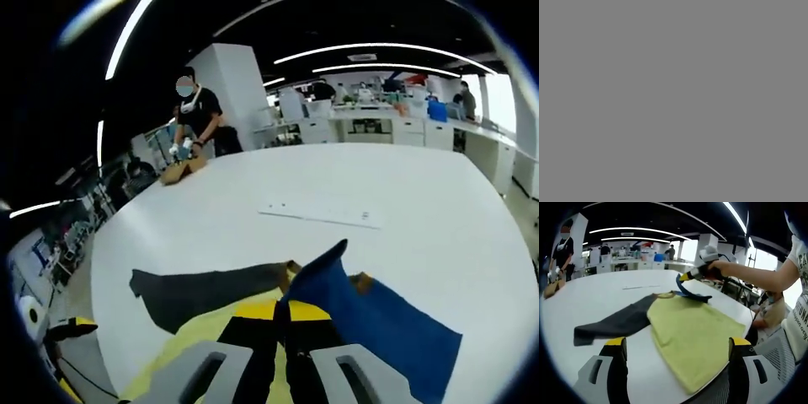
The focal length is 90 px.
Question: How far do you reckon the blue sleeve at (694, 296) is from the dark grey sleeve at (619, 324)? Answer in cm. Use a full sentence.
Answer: In the real scene, the blue sleeve at (694, 296) and the dark grey sleeve at (619, 324) are separated by 35.8 cm, point to point.

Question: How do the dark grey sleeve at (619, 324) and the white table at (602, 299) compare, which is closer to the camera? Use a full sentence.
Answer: Between the white table at (602, 299) and the dark grey sleeve at (619, 324), the nearer to the camera turns out to be the dark grey sleeve.

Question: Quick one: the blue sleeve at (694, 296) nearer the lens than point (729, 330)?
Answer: No

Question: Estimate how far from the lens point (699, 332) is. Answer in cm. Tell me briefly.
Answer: The distance between the lens and point (699, 332) is 27.6 cm.

